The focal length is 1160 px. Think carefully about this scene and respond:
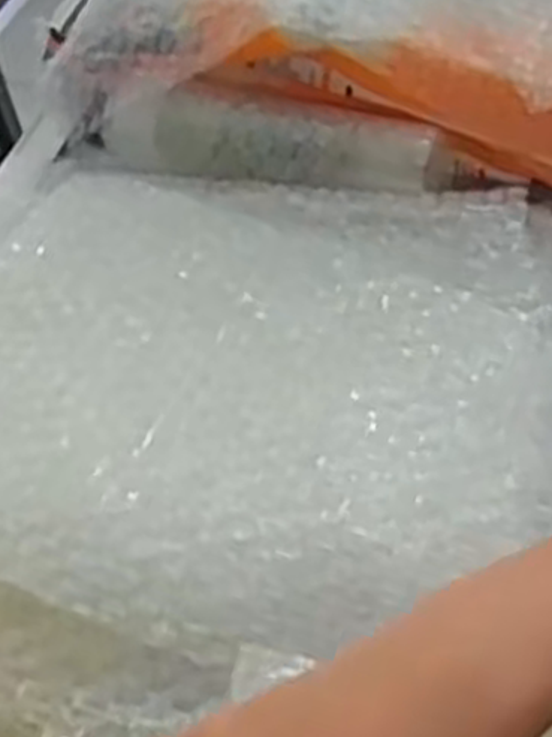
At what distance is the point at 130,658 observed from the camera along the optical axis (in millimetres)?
419

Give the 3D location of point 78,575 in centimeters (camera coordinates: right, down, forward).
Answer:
(-6.9, 7.3, 42.4)

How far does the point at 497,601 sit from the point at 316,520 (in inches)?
4.31

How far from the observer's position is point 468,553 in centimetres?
40.5

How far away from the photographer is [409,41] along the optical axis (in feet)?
1.670

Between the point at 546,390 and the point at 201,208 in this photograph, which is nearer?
the point at 546,390

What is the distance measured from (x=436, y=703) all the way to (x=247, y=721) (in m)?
0.049

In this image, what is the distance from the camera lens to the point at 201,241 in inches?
20.57

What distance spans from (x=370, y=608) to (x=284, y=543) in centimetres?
3.8

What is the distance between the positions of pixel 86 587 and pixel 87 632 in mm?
18

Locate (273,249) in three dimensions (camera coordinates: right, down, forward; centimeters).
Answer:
(-0.1, -5.3, 51.5)

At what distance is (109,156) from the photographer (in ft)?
1.917

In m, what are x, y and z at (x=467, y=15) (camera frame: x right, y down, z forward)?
(0.087, -0.161, 0.512)

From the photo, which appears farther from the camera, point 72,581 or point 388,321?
point 388,321

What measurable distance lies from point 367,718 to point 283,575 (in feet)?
0.366

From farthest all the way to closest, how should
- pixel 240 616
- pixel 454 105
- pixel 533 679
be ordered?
pixel 454 105, pixel 240 616, pixel 533 679

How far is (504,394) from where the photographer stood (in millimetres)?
442

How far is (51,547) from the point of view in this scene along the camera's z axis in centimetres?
43.4

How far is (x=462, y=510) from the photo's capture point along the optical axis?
414 millimetres

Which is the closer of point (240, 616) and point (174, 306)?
point (240, 616)

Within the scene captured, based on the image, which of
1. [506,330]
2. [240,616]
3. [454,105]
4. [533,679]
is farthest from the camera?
[454,105]

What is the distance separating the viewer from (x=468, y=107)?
51.3cm

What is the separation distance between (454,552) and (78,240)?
233mm
